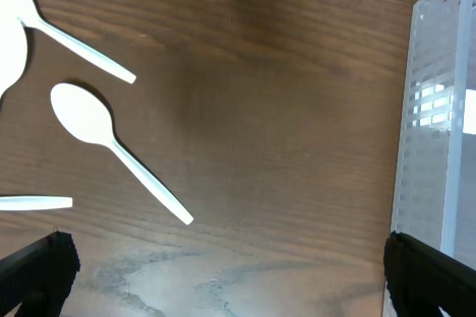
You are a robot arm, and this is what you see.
Q1. How far are the gripper fingertips from the white plastic utensil at (5, 48)? Roughly is fine. Tell me briefly.
A1. Estimated at 30 centimeters.

